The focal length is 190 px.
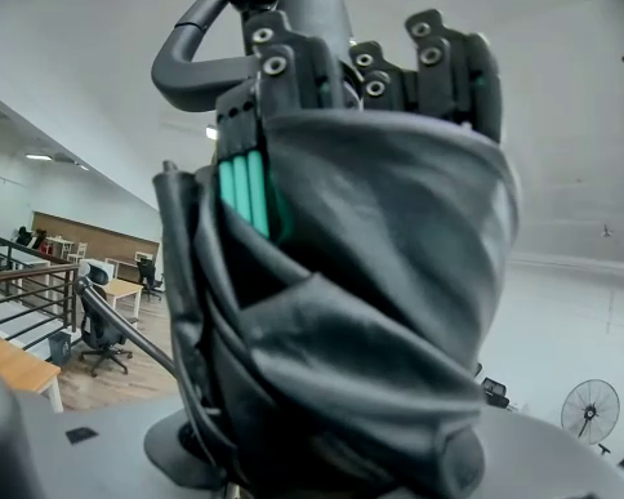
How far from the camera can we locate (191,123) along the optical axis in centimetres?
268.6

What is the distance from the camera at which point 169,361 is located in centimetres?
15.5

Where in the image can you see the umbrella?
[346, 322]

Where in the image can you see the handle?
(235,13)

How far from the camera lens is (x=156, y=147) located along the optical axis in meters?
2.867

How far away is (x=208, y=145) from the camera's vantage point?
3.265 meters

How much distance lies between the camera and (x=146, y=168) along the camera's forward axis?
2.842 metres
